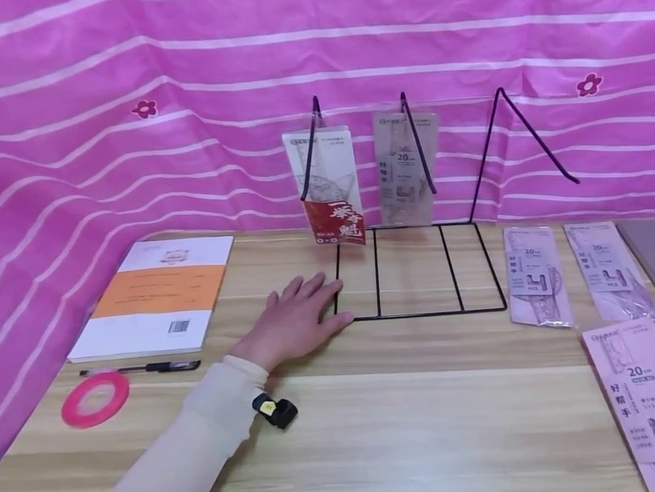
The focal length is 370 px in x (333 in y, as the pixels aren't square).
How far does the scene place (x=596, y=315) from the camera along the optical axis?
472 mm

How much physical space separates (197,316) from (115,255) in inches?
8.24

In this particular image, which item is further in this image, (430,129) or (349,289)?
(349,289)

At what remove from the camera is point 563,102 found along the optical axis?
1.419 feet

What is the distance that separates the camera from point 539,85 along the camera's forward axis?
43.0 centimetres

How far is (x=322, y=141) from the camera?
447 mm

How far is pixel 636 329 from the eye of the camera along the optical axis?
0.403 m

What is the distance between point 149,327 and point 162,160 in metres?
0.264

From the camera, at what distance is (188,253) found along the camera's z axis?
0.667 metres

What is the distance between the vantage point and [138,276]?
0.636 meters

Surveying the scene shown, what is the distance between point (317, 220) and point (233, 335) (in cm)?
21.5

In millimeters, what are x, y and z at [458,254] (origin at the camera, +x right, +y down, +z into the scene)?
(221, 17, 602)

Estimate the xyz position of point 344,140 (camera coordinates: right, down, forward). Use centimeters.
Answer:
(2.0, -14.0, 44.3)

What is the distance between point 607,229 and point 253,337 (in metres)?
0.607

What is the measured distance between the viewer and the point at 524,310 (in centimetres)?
49.7

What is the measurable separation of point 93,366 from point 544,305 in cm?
61.6

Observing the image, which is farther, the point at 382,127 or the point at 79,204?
the point at 79,204

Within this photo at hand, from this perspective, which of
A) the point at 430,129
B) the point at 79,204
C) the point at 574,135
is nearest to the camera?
the point at 430,129

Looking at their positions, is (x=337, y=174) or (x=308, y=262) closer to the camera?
(x=337, y=174)

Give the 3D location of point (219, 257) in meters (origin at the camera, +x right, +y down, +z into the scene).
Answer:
(-0.174, 0.021, 0.651)

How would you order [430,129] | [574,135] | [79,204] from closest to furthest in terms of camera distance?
[430,129] < [574,135] < [79,204]

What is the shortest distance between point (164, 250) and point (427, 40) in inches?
21.72

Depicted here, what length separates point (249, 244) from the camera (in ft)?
2.250
